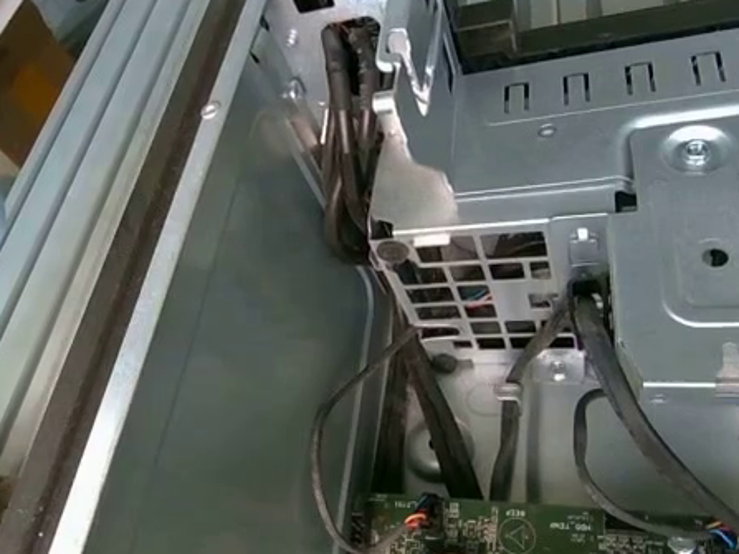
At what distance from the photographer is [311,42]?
0.10 meters

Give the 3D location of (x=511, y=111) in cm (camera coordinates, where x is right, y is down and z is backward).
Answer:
(2.2, -2.6, -10.4)

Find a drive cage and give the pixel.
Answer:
(723, 240)

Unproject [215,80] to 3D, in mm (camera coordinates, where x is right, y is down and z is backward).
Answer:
(-22, -28, -93)

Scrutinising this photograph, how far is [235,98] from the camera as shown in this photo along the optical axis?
0.09 meters

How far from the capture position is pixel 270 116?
0.334 feet

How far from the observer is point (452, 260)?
10.7cm

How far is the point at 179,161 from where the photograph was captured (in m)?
0.09

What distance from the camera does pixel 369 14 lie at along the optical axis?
9.7 cm

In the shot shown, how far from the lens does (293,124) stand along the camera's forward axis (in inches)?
4.28

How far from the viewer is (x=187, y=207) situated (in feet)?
0.28
